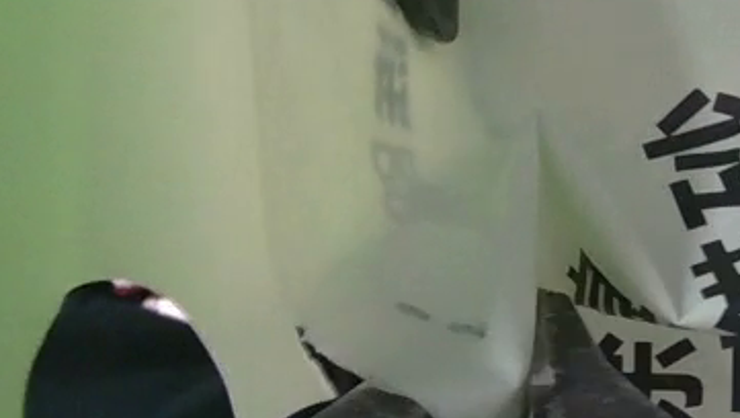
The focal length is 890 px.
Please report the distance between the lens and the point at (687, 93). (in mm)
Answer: 141 mm.
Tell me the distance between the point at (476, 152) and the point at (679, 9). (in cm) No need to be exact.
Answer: 5 cm.
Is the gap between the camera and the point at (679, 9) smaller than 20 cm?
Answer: Yes.
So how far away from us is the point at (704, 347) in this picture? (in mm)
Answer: 121 mm.
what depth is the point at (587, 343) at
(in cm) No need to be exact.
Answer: 11 cm.
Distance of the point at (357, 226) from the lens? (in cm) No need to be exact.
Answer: 13 cm.
